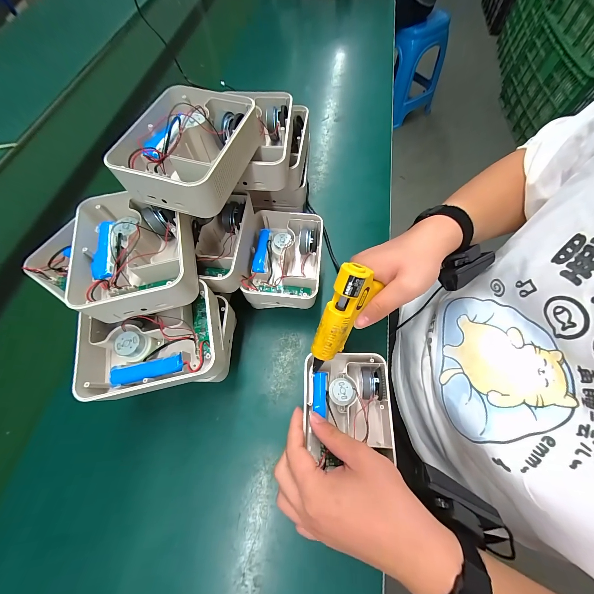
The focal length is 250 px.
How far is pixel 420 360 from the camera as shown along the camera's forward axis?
38.0 centimetres

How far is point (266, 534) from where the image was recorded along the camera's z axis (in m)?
0.28

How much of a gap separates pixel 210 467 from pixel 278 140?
0.43m

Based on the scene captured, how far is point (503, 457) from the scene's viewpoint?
0.25 m

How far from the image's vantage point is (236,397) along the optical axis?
33.9 centimetres

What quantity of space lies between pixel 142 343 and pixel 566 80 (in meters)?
2.07

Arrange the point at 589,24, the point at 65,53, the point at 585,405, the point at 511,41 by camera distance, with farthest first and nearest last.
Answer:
the point at 511,41
the point at 589,24
the point at 65,53
the point at 585,405

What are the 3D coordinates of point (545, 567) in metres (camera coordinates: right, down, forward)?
(0.310, 0.338, 0.312)

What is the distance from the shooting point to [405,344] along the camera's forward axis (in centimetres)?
42.1

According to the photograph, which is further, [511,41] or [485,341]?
[511,41]

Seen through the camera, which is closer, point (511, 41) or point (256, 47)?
point (256, 47)

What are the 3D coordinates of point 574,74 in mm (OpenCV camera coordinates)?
(1311, -1049, 1179)

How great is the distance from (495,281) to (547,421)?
162 millimetres

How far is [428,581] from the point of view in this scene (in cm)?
19.1

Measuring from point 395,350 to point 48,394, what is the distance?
0.56m

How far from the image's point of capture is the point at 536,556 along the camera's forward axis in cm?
31.8

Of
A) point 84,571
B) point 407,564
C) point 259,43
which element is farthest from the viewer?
point 259,43

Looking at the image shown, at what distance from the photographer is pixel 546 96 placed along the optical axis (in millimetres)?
1320

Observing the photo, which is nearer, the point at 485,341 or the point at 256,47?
the point at 485,341

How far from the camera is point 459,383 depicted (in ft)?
1.03

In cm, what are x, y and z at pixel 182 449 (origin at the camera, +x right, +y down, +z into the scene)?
(-14.9, 19.7, 32.4)

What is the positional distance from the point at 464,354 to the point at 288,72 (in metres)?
1.11

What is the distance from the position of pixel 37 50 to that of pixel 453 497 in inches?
74.76
